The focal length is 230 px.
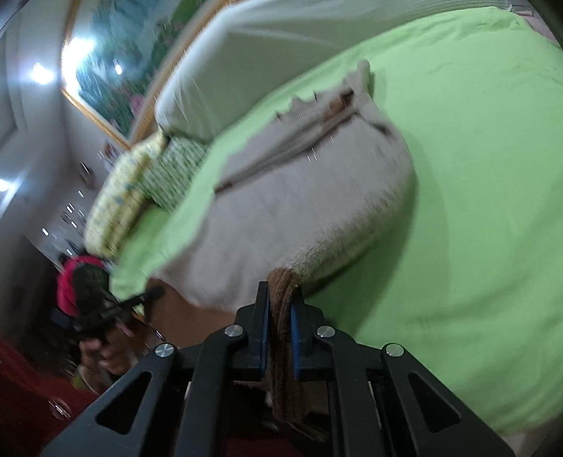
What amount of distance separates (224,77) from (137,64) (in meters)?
0.737

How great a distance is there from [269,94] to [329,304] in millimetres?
681

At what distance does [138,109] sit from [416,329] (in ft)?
5.201

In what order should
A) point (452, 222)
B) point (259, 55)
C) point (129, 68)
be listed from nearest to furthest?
point (452, 222), point (259, 55), point (129, 68)

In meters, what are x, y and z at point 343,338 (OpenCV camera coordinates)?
(0.023, 0.040, 0.073)

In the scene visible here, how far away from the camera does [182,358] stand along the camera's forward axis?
66 mm

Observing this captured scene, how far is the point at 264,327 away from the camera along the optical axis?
8.3 cm

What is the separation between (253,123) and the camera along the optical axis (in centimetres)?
65.7

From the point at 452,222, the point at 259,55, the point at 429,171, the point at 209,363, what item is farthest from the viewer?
the point at 259,55

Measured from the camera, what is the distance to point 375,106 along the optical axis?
0.827 ft

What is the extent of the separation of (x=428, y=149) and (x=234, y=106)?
70.7cm

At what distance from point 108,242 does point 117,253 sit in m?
0.057

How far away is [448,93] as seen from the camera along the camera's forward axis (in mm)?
180

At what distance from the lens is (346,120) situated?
1.013ft

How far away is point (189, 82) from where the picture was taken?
25.21 inches

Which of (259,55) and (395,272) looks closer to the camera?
(395,272)

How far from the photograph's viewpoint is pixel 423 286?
11.7cm

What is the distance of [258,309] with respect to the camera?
93 mm

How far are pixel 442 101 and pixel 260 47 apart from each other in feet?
1.810

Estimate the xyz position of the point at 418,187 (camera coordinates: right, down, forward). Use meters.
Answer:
(0.113, -0.034, 0.159)

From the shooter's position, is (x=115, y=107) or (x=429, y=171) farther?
(x=115, y=107)

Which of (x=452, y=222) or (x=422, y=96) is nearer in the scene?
(x=452, y=222)

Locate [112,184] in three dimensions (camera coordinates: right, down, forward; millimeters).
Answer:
(-719, -192, 753)
